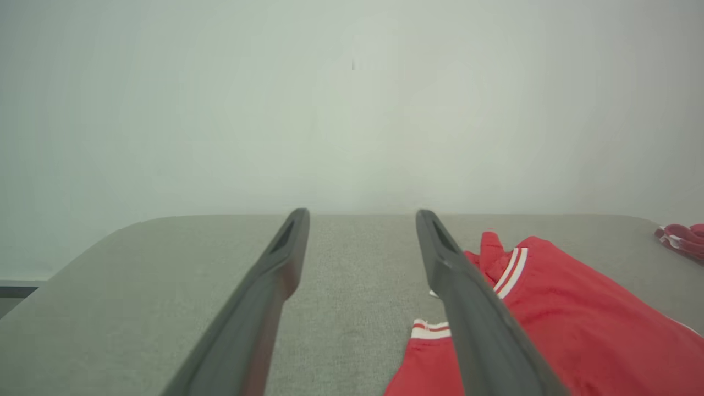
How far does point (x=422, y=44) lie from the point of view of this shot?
21.0 inches
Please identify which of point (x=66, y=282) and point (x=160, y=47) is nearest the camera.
point (x=66, y=282)
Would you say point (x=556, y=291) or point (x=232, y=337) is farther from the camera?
point (x=556, y=291)
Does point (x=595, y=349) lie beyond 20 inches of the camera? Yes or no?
no
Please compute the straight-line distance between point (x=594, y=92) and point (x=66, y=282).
40.9 inches
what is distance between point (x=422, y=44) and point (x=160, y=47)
20.2 inches
